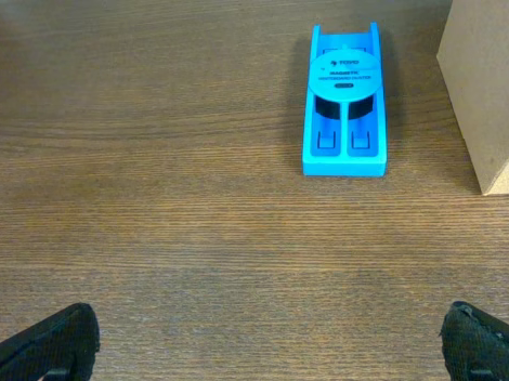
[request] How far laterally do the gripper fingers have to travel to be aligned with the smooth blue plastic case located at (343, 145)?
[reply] My estimate is 1.8 in to the right.
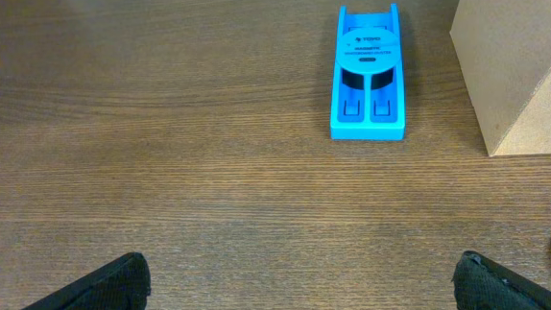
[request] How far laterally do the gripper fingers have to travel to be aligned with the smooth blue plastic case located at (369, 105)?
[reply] My estimate is 1.8 in to the right.
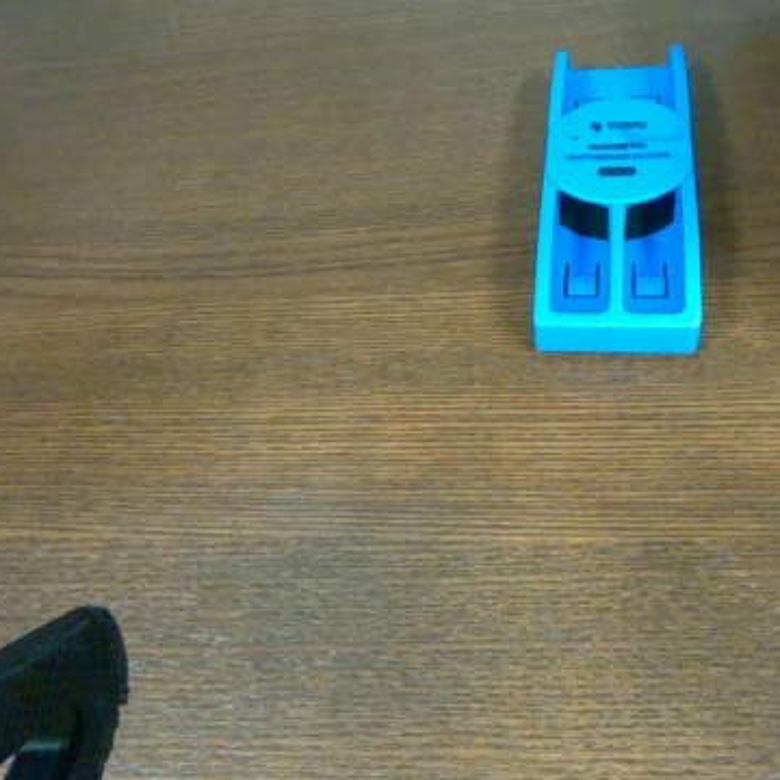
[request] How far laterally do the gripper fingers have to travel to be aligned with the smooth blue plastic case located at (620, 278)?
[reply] My estimate is 1.8 in to the right.
